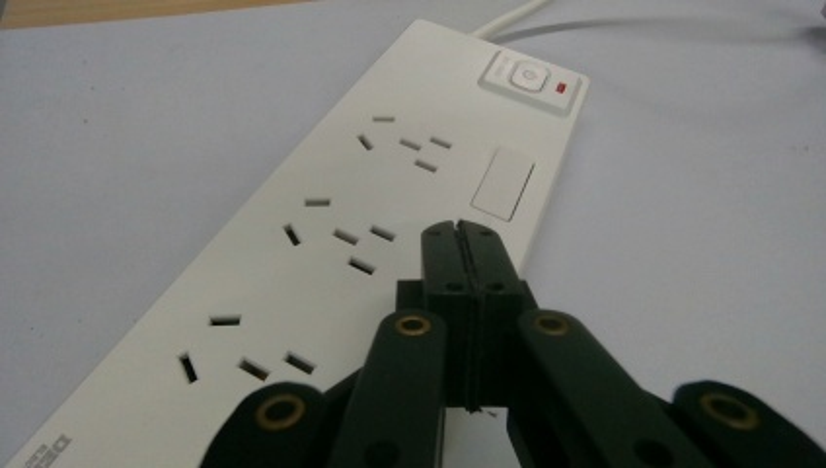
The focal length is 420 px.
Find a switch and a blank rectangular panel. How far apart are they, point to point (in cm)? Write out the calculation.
Switch: at (526, 75), depth ~ 17.4 cm
Blank rectangular panel: at (501, 180), depth ~ 14.5 cm
Gap across the image ~ 5.0 cm
Depth gap = 17.4 - 14.5 = 2.9 cm
Straight-line distance = sqrt(gap across the image**2 + depth gap**2) = sqrt(5.0**2 + 2.9**2) = 5.8 cm
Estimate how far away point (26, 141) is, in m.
0.170
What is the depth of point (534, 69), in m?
0.177
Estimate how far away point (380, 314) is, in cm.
11.5
